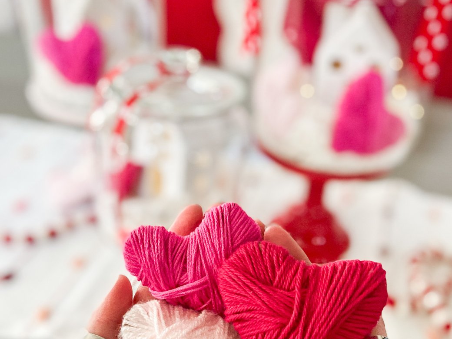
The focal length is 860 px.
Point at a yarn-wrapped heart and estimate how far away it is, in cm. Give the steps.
Pixel: (298, 312)
Edges: (224, 312), (380, 312)
Size in the image = 380 − 224 = 156 px
Actual size ≈ 8.1 cm
Distance from the camera = focal length × actual size ÷ size in the image = 860 × 8.1 ÷ 156 = 44.7 cm
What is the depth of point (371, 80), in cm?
63.2
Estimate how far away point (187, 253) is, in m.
0.461
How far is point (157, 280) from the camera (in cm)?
45.9
